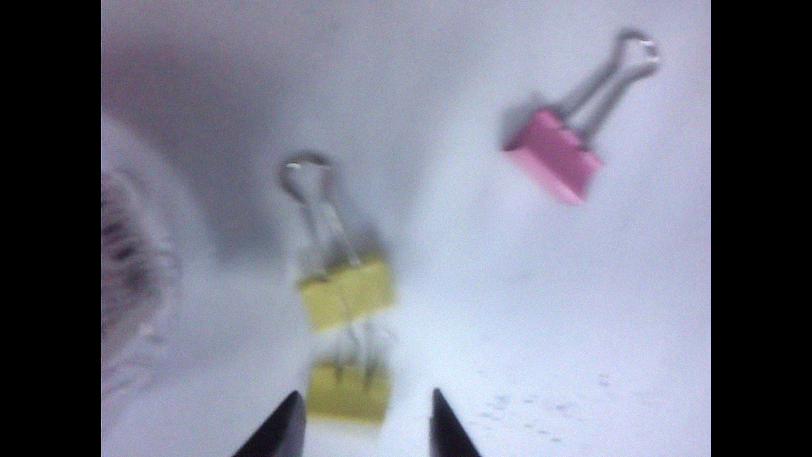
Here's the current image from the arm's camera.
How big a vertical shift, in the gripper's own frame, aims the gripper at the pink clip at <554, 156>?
3.5 centimetres up.
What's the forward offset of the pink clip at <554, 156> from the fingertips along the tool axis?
5.3 centimetres.
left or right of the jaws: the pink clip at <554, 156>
Right.
